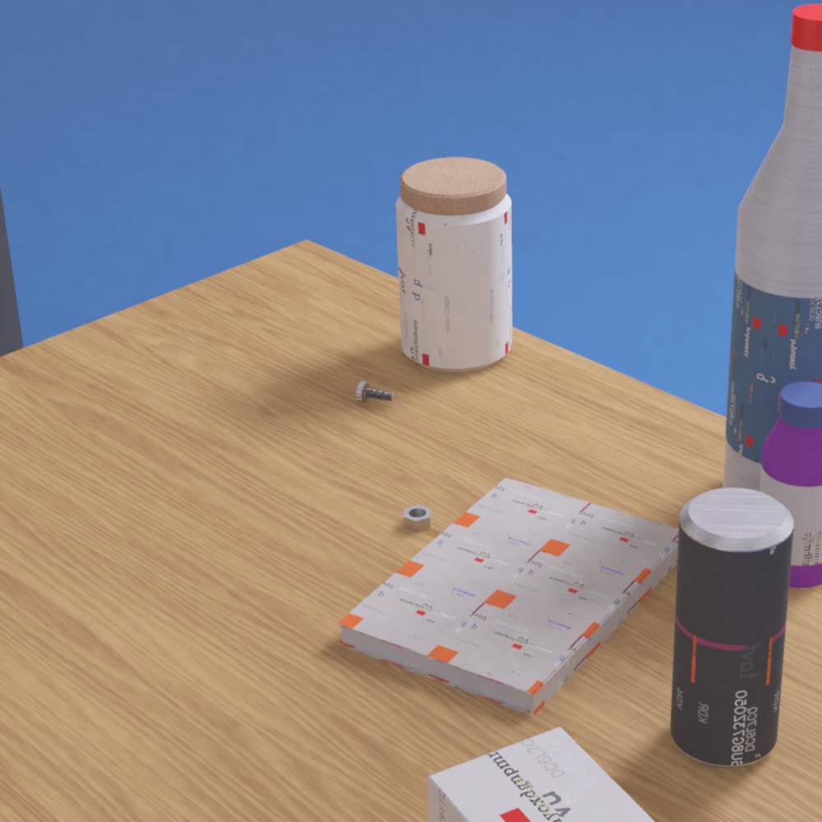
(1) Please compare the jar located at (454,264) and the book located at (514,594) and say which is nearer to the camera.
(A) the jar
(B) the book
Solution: B
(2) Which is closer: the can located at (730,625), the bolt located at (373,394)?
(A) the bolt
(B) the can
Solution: B
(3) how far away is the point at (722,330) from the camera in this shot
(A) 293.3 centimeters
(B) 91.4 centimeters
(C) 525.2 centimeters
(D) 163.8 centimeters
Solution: A
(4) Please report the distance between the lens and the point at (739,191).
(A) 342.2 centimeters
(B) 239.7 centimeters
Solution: A
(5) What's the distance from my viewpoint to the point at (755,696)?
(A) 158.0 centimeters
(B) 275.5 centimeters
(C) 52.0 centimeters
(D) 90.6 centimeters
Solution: D
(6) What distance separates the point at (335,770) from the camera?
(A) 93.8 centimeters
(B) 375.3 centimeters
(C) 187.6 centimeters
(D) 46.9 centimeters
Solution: A
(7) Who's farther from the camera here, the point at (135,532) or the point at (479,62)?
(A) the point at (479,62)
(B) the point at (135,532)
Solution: A
